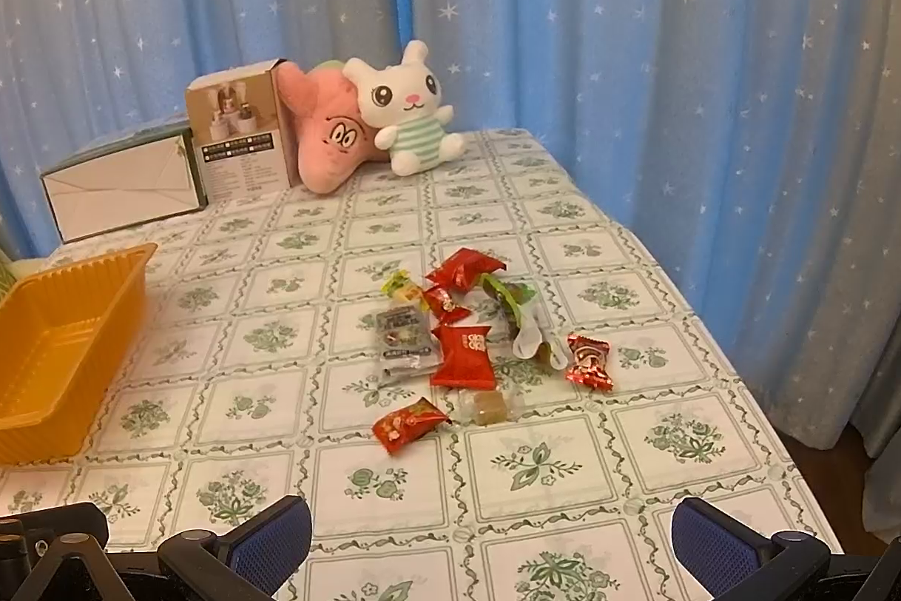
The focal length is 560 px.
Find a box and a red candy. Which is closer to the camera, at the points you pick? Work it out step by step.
Box: at (244, 139), depth ≈ 67.7 cm
Red candy: at (409, 423), depth ≈ 35.7 cm
Depths: 35.7 < 67.7
Closer: red candy
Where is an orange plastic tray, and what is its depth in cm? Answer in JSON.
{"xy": [22, 393], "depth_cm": 41.8}
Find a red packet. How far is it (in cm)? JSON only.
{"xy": [466, 366], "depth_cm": 40.2}
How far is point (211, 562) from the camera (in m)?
0.076
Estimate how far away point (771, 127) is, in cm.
88.5
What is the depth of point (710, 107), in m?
0.837
